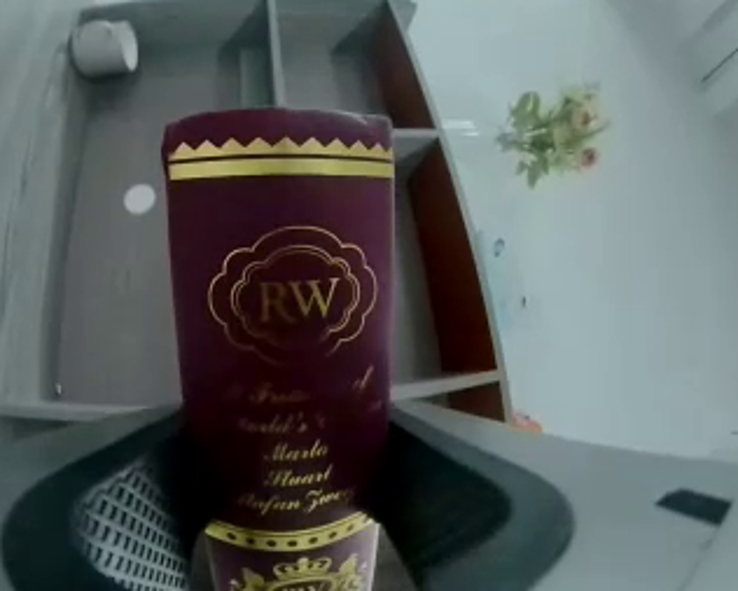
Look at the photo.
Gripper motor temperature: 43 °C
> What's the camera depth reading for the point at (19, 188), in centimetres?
28.0
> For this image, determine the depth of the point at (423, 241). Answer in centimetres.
54.2
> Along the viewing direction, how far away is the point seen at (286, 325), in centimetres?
7.5
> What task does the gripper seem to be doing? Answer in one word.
Grasping
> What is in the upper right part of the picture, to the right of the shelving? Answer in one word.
Flowers
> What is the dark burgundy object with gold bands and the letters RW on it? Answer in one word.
Pack
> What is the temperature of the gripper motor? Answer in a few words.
43 °C
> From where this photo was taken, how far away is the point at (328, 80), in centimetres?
58.0
